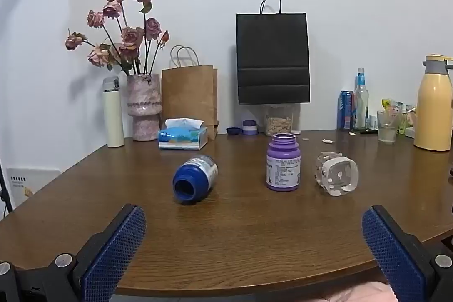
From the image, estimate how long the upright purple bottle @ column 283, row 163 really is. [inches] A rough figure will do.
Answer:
4
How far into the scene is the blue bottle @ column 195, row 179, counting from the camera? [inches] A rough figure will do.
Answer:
16
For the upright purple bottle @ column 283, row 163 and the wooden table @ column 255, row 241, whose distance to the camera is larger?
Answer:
upright purple bottle
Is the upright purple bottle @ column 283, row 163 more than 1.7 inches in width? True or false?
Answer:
true
